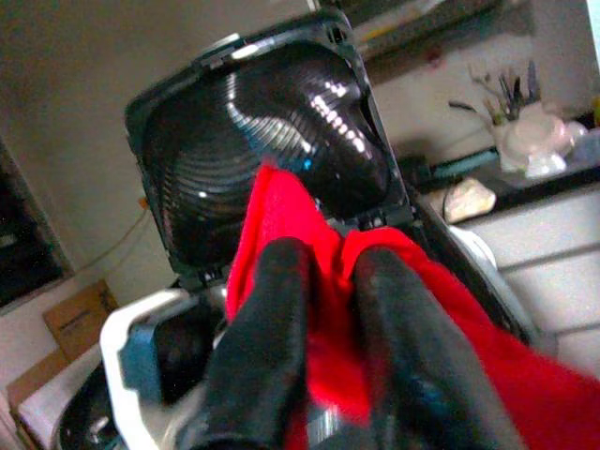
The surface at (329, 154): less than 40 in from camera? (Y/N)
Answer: Y
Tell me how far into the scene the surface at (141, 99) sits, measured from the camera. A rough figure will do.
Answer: around 27 in
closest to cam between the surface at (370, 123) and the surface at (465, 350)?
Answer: the surface at (465, 350)
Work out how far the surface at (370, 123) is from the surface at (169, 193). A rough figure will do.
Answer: around 15 in
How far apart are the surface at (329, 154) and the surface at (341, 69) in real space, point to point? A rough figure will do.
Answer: around 5 in
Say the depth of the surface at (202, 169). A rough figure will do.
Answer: around 26 in
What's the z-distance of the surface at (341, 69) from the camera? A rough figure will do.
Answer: around 24 in
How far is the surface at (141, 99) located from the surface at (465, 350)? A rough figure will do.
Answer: around 29 in
